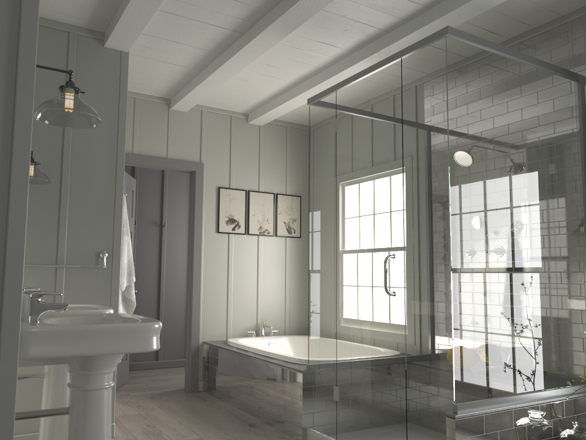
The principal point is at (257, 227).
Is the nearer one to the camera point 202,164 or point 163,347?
point 202,164

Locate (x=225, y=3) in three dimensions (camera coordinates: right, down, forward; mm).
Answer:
(-198, -1404, 3164)

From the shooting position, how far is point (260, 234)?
207 inches

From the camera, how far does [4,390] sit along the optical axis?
1551mm

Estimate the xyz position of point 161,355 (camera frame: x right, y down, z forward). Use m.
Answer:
(-1.14, 1.50, 5.96)

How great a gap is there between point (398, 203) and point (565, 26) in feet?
5.67

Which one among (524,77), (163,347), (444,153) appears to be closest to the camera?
(444,153)

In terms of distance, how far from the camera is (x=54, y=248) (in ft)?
10.9

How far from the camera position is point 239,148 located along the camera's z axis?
17.1 ft

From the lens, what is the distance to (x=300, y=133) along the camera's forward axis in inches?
221

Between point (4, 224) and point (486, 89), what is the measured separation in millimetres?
2403

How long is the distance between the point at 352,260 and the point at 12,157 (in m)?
2.06

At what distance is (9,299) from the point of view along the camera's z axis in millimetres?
1576

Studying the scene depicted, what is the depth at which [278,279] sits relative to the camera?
5.33m

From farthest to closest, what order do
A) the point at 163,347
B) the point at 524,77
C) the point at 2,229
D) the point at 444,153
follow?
the point at 163,347, the point at 524,77, the point at 444,153, the point at 2,229

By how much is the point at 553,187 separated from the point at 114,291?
9.30 ft

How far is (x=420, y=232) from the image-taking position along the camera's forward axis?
2.63 meters

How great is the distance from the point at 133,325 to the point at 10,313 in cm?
47

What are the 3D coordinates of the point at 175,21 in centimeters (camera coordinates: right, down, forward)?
(-55, -138, 339)

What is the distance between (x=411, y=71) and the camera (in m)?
2.76

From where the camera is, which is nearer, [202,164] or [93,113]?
[93,113]

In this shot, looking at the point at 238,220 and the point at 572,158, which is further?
the point at 238,220

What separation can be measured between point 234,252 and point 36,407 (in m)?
2.41
